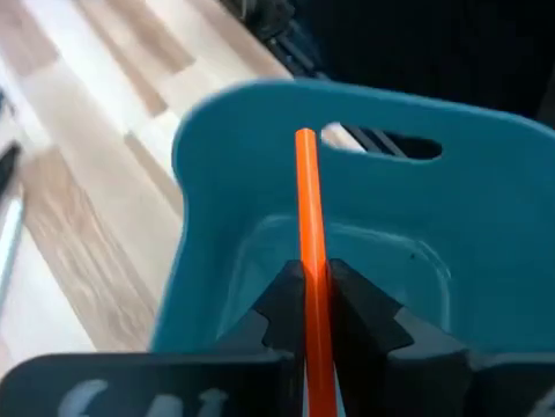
Judging by eye, the teal bin near x=507, y=174 is 18 centimetres from the camera.
The depth of the orange-red pencil near x=308, y=220 is 11 centimetres.
Along the camera's viewing axis, the point at x=404, y=233 is 26 centimetres out.
The estimated depth of the point at x=441, y=178 from the camera is 20 centimetres.
